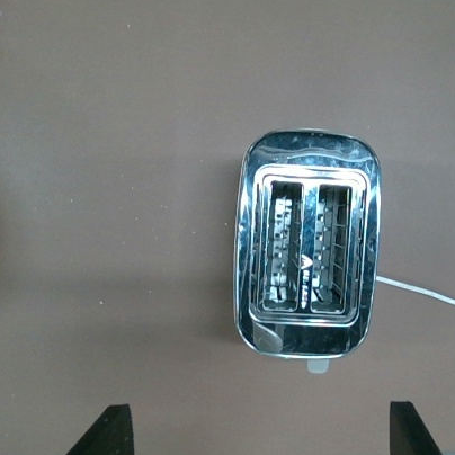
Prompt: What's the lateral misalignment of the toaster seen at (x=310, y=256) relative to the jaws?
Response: Right by 0.036 m.

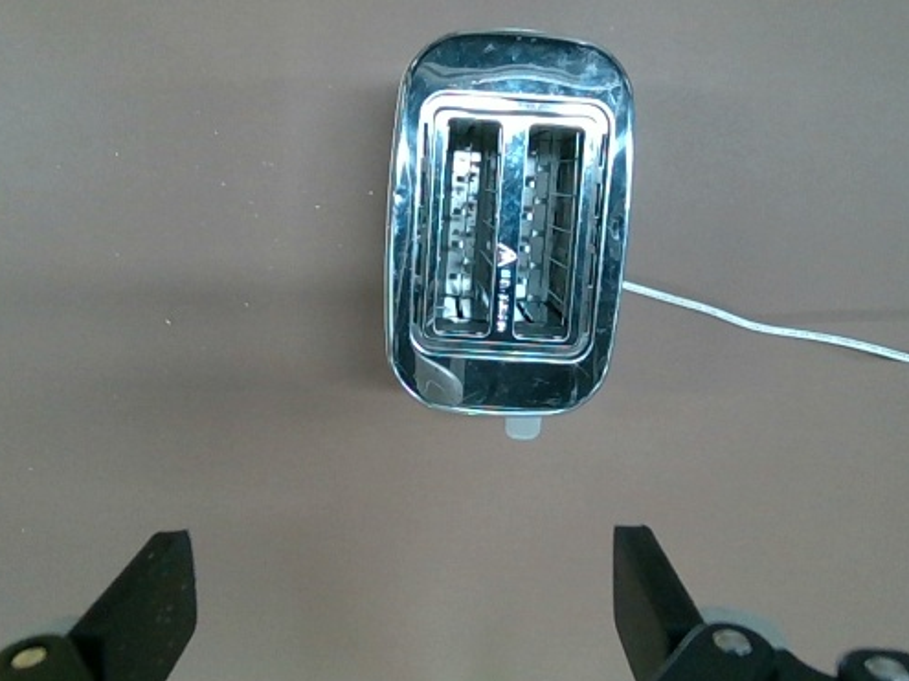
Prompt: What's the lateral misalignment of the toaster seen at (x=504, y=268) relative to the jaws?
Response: Right by 0.049 m.

